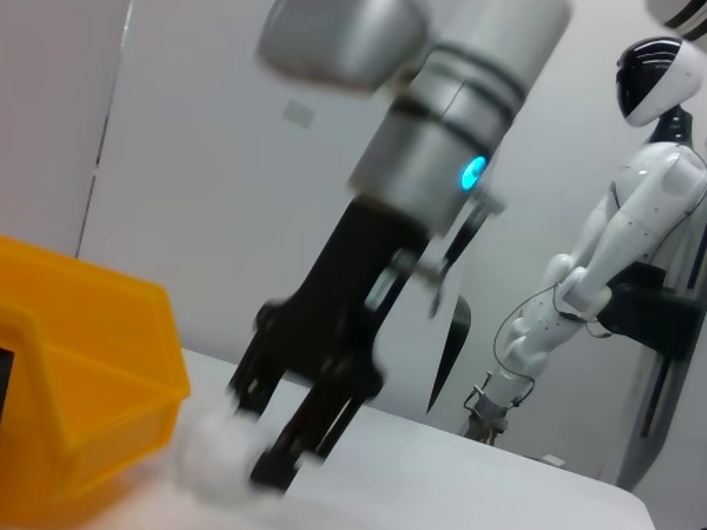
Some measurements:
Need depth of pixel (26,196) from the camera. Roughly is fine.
about 75 cm
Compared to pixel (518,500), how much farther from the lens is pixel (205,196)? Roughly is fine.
about 17 cm
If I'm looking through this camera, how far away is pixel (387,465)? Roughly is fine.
about 68 cm
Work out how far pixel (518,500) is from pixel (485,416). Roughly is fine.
about 131 cm
